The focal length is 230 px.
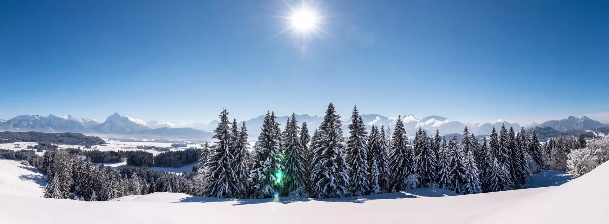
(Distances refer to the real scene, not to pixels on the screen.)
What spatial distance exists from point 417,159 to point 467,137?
9.58m

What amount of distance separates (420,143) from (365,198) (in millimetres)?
18760

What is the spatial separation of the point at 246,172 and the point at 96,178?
4244 cm

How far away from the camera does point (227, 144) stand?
2711 cm

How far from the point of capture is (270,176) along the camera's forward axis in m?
26.3

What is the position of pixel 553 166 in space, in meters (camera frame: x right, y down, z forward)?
(72.05, 15.78, 66.50)

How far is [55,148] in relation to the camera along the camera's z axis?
203 feet

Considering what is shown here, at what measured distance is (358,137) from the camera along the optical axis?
94.5 ft

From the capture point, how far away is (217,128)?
86.4 feet

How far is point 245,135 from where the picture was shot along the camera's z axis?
2814 centimetres

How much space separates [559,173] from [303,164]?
57.4m

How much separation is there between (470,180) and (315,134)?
76.5 ft

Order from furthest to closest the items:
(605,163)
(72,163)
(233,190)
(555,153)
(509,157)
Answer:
1. (555,153)
2. (72,163)
3. (509,157)
4. (233,190)
5. (605,163)

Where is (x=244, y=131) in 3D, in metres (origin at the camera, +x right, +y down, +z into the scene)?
(-7.39, 2.33, 28.14)

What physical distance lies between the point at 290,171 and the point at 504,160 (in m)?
38.3

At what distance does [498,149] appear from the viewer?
4078cm

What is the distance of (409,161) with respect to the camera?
33.8 m

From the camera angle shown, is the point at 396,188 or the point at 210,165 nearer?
the point at 210,165

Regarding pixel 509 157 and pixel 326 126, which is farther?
pixel 509 157

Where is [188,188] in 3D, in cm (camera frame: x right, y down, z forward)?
(-3067, 2028, 6100)

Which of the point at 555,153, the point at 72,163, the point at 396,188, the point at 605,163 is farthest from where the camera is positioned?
the point at 555,153

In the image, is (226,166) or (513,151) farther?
(513,151)

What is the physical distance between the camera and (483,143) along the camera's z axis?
3969 centimetres
